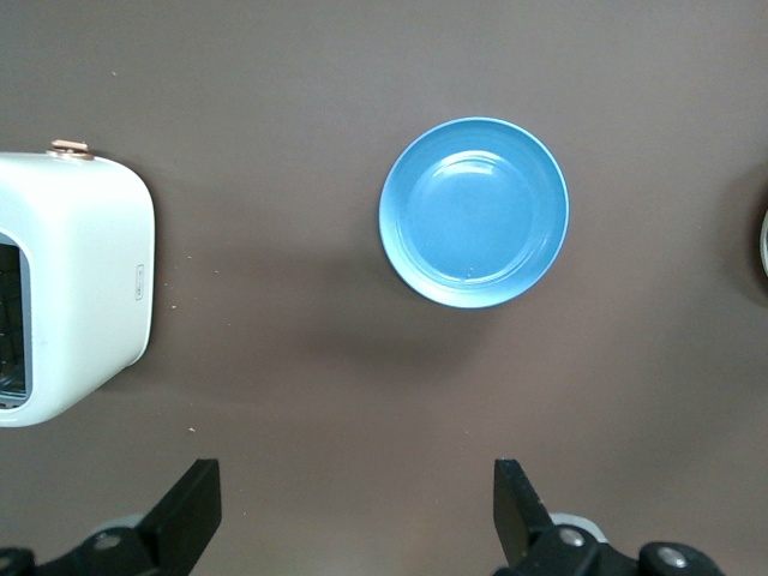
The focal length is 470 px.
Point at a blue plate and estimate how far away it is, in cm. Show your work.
Location: (473, 209)
Edges: (379, 213), (568, 213)
Size in pixels = 568 − 379 = 189 px
Physical size ≈ 19.7 cm
Depth = focal length × physical size ÷ size in pixels = 470 × 19.7 ÷ 189 = 49.0 cm
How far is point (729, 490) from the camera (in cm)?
60.9
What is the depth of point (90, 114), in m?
0.48
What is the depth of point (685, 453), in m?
0.59
